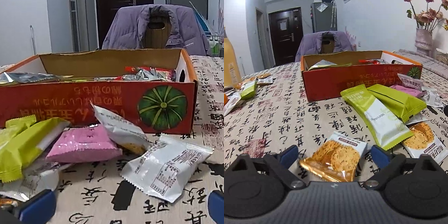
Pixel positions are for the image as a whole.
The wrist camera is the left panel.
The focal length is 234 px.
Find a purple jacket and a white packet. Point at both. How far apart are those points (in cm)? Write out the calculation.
Purple jacket: pixel (130, 27), depth: about 119.9 cm
White packet: pixel (168, 164), depth: about 21.3 cm
Gap across the image: about 63.2 cm
Depth gap = 119.9 - 21.3 = 98.6 cm
Total distance = sqrt(gap across the image^2 + depth gap^2) = sqrt(63.2^2 + 98.6^2) = 117.1 cm
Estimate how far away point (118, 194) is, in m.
0.209
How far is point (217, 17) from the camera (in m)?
2.198
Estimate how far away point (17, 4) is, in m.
2.351
